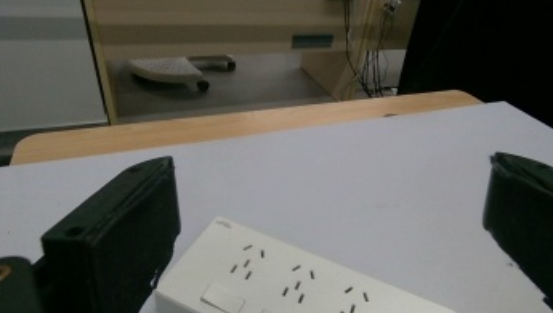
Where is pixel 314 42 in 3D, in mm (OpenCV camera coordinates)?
(179, -526, 1588)

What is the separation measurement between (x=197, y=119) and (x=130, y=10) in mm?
974

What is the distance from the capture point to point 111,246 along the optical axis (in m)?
0.066

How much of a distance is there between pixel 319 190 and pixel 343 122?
0.542 ft

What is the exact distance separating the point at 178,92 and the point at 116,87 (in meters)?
0.316

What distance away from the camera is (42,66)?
125.4cm

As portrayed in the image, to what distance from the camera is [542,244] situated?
74 mm

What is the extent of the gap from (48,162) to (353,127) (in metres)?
0.388

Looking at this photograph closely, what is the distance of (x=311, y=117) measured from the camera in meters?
0.562

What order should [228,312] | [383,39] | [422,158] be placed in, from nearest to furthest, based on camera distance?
[228,312] → [422,158] → [383,39]

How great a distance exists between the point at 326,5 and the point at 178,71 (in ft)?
2.698

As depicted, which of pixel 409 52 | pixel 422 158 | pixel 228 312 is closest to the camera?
pixel 228 312

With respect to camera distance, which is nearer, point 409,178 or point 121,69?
point 409,178

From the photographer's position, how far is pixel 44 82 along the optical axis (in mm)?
1286

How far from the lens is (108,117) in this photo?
1440mm

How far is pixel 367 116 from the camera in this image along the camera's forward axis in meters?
0.588

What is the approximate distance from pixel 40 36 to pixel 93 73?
7.52 inches

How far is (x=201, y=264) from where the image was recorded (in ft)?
0.909

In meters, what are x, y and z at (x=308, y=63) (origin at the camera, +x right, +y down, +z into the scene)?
(0.204, -0.586, 2.174)

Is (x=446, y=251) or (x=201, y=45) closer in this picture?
(x=446, y=251)

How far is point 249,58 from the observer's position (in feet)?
7.658

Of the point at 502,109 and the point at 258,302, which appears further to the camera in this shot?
the point at 502,109

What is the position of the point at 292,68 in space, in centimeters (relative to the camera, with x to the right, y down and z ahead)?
(10.8, -57.8, 226.7)
